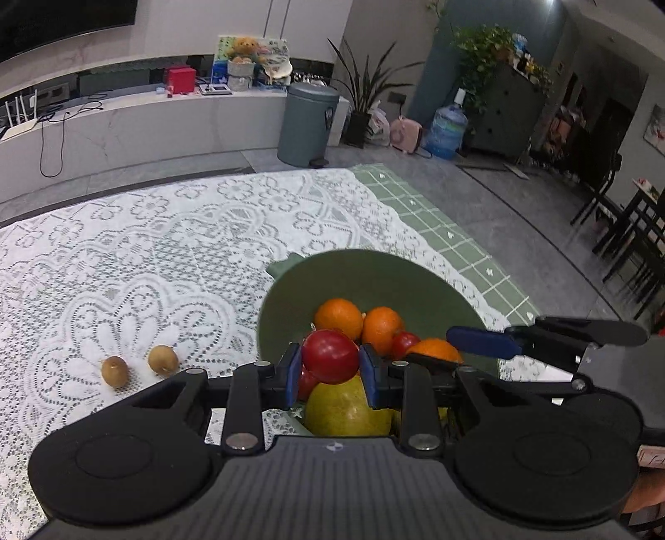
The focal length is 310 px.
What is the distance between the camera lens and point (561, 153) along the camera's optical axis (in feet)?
11.549

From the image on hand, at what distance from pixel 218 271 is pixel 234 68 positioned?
1444 mm

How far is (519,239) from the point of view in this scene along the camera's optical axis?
1.576 m

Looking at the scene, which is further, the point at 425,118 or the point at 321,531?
the point at 425,118

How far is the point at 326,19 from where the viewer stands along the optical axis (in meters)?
1.334

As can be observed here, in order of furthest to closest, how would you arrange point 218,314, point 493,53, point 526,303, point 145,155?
point 493,53 → point 145,155 → point 526,303 → point 218,314

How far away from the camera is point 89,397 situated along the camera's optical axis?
193 mm

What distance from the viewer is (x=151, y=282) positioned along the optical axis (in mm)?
301

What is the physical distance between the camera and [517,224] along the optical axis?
171.5 centimetres

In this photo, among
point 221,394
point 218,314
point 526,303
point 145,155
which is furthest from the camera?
point 145,155

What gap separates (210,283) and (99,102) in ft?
4.807

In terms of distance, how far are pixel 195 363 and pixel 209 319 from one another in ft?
0.171

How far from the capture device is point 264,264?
0.362 meters

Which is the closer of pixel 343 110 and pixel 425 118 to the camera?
pixel 343 110

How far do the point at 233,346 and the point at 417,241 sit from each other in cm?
32.7

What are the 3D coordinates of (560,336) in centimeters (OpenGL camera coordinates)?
(13.3, -3.5, -14.4)

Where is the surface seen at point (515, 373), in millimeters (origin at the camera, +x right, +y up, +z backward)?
(227, -120, -327)

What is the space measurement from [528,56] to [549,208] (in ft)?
5.304

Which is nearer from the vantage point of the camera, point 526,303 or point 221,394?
point 221,394

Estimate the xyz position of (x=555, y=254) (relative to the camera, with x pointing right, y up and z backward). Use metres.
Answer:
(1.410, 0.149, -1.602)

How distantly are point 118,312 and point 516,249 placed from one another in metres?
1.721

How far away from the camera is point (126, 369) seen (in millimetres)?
213

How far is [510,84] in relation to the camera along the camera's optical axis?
6.556 feet
